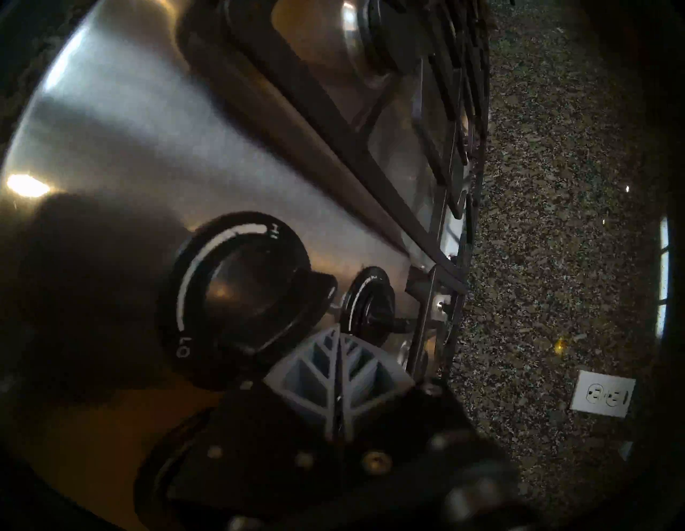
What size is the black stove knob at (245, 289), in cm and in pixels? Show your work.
True size: about 6.5 cm
Endpoints: (168, 361), (299, 240)
Size in the image = sqrt((299 - 168)^2 + (361 - 240)^2) = 178 px
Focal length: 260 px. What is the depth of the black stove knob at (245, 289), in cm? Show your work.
Distance = focal length * true size / size in the image = 260 * 6.5 / 178 = 9.5 cm
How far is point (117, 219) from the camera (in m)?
0.06
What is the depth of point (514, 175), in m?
0.48
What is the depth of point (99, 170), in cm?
5.5
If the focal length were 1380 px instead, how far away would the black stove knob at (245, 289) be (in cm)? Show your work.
Distance = focal length * true size / size in the image = 1380 * 6.5 / 178 = 50.4 cm
